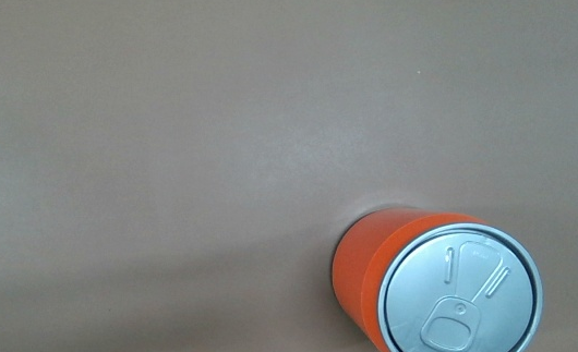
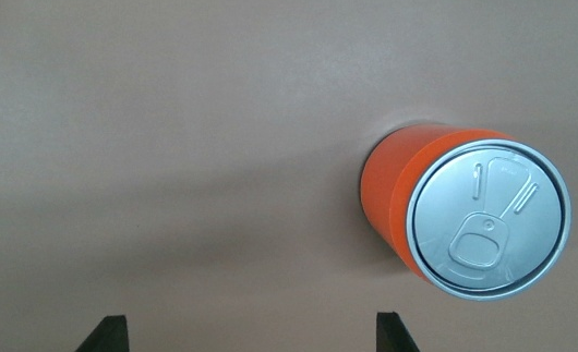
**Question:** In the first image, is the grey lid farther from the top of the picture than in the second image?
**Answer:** yes

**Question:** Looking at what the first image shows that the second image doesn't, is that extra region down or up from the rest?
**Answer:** up

